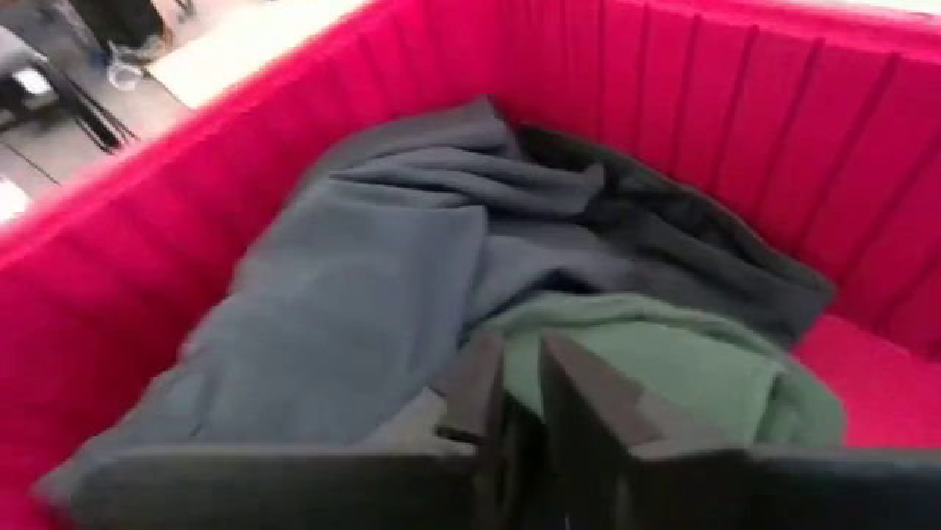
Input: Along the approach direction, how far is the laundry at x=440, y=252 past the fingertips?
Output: 155 millimeters
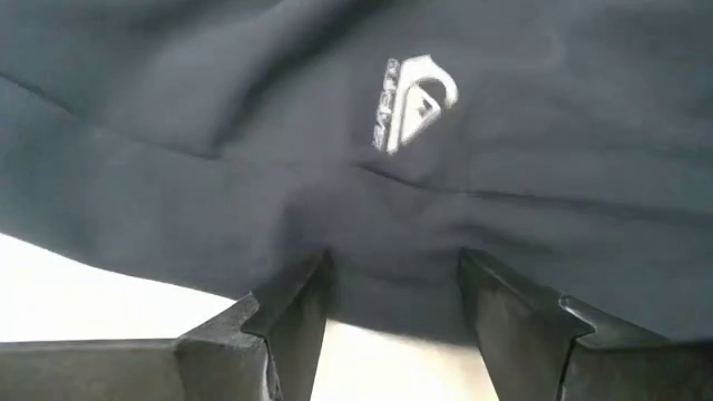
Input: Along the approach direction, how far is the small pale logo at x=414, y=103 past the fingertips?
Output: 34 millimeters
